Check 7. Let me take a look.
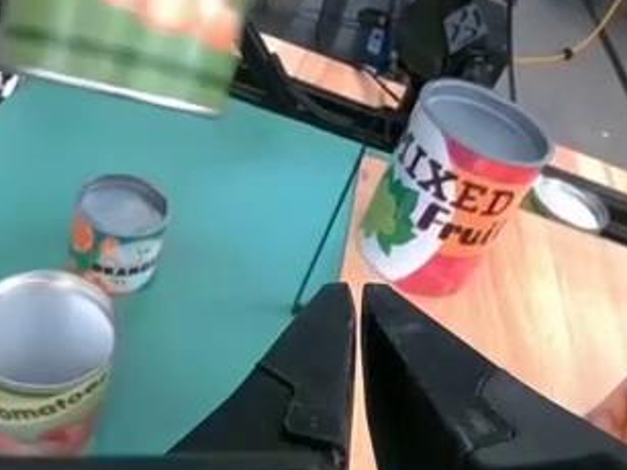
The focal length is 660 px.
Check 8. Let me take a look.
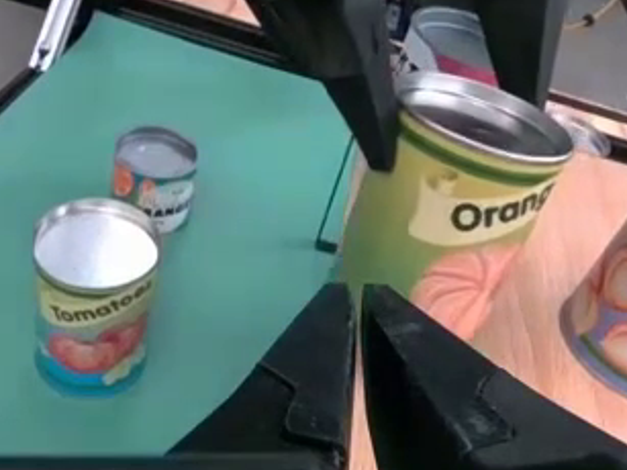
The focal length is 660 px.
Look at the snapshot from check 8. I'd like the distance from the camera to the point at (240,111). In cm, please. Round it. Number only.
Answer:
64
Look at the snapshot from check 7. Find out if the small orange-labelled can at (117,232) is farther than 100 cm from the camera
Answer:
no
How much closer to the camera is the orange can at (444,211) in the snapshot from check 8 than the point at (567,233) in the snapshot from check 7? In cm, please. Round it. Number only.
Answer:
18
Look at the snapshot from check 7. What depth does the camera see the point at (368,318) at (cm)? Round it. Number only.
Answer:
9
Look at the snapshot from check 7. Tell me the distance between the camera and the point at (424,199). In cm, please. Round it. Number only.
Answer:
29
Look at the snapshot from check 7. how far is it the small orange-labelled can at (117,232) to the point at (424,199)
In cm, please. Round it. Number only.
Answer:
21
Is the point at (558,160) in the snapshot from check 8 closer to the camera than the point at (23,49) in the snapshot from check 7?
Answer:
no
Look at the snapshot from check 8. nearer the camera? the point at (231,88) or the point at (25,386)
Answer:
point at (25,386)
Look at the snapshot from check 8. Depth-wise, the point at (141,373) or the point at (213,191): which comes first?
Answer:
point at (141,373)
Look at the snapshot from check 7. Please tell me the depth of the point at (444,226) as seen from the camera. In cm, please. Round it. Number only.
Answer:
30
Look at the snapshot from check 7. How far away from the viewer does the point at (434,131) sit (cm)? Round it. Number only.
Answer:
28
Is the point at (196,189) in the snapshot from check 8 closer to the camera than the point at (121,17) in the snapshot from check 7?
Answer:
no
